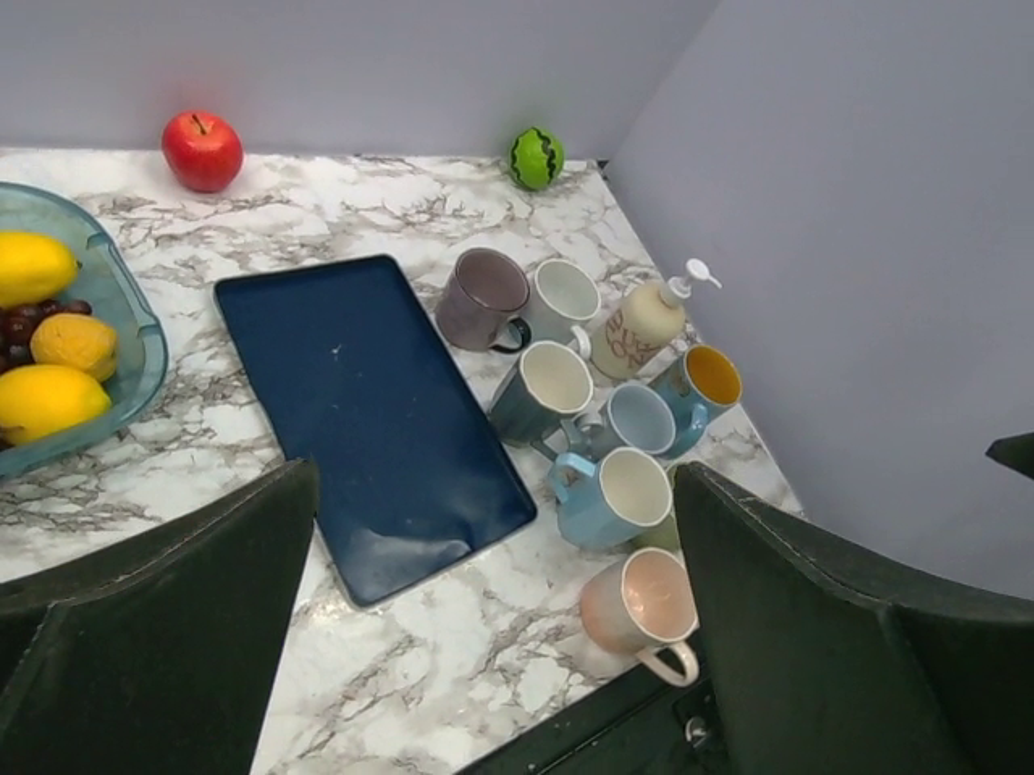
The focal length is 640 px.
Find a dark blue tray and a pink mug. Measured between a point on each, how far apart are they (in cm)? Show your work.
Dark blue tray: pixel (364, 394), depth ≈ 66.5 cm
Pink mug: pixel (637, 606), depth ≈ 63.2 cm
Offset in the image plane ≈ 35.2 cm
Depth offset = 66.5 - 63.2 = 3.3 cm
Total distance = sqrt(offset in the image plane^2 + depth offset^2) = sqrt(35.2^2 + 3.3^2) = 35.4 cm
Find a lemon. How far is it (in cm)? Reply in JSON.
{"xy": [49, 399], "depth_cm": 47.4}
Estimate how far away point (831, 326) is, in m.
0.836
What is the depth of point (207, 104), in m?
0.684
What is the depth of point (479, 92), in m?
0.836
